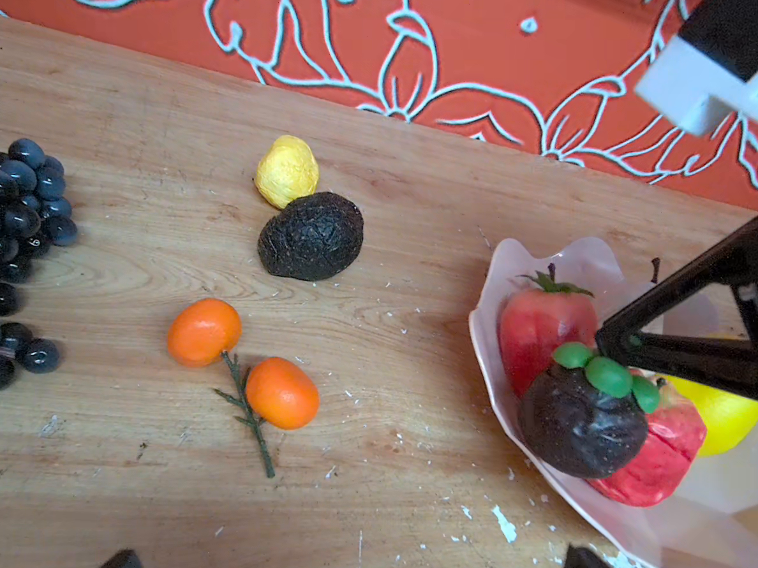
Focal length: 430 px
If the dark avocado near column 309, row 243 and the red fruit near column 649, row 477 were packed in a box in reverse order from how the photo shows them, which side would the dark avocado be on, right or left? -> right
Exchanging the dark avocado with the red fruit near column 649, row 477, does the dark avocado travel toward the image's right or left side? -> right
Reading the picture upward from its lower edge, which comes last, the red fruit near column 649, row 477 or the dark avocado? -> the dark avocado
